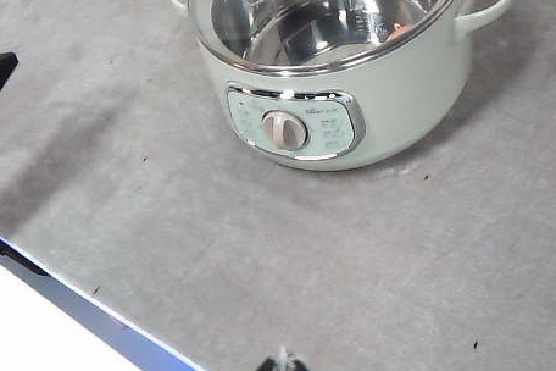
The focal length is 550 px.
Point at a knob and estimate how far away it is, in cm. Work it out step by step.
Pixel: (284, 128)
Edges: (267, 112), (301, 146)
Size in pixels = √((301 - 267)² + (146 - 112)²) = 48 px
Real size ≈ 3.9 cm
Depth = focal length · real size / size in pixels = 550 · 3.9 / 48 = 44.7 cm
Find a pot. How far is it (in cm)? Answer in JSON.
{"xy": [335, 67], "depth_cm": 40.4}
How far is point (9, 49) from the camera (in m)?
0.74
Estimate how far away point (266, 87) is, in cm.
42.6
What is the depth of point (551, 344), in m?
0.40
